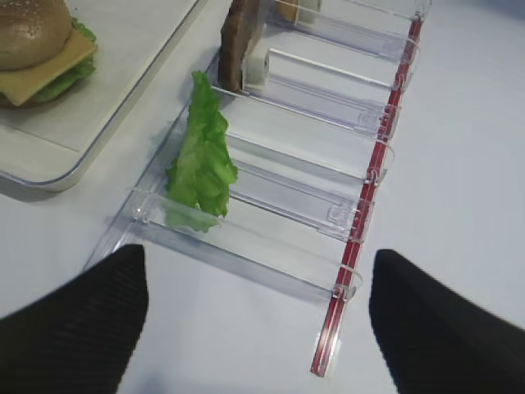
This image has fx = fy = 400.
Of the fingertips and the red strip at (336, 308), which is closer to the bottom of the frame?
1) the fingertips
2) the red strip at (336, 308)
2
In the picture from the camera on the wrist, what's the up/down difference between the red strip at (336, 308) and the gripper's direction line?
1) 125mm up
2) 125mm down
2
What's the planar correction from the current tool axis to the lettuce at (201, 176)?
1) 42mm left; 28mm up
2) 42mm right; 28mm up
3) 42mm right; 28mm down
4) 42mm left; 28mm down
4
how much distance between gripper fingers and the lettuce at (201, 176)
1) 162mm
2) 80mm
1
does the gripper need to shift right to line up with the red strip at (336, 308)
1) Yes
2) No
1
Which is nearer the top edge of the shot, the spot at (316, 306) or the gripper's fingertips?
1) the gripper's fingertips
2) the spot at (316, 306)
1
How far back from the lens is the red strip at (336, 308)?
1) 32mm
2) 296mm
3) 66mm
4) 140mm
2
